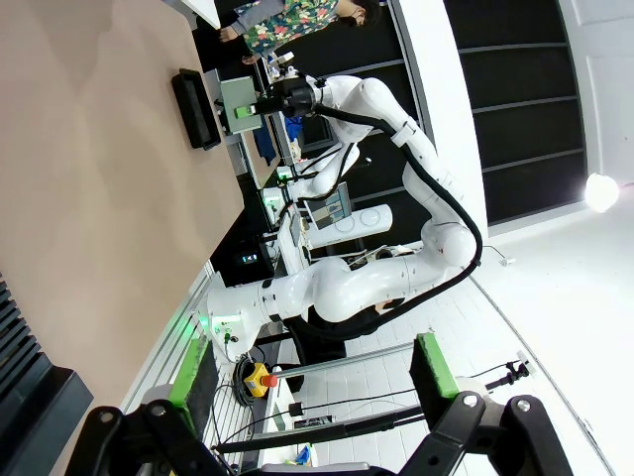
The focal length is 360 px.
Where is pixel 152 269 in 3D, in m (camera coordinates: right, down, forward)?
(-0.226, 0.035, 0.459)

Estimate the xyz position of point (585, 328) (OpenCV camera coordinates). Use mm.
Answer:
(2607, 823, 2704)

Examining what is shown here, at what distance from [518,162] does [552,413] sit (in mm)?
3703

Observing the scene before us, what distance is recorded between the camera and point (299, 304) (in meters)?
0.908

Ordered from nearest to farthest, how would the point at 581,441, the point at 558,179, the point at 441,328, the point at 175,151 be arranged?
1. the point at 175,151
2. the point at 581,441
3. the point at 441,328
4. the point at 558,179

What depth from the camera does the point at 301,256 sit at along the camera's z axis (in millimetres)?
2538

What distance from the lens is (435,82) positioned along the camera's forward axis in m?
4.087

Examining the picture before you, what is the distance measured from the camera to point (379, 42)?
4101 mm

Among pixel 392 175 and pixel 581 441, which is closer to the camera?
pixel 581 441

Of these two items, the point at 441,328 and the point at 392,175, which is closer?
the point at 441,328

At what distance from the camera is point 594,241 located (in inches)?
153.15

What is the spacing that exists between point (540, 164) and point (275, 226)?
4577 mm

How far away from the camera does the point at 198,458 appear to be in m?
0.079

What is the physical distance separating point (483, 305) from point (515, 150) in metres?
2.471

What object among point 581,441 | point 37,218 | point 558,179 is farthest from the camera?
point 558,179

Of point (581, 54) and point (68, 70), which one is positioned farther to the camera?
point (581, 54)

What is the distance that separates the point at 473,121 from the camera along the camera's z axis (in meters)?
4.271

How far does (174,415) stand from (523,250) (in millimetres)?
5050

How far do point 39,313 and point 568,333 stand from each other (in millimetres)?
3730

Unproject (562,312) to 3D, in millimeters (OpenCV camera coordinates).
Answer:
(2515, 709, 3022)

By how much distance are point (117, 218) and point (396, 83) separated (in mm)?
4601

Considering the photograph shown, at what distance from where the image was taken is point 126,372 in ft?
1.114

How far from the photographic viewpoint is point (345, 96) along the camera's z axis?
81.1 cm
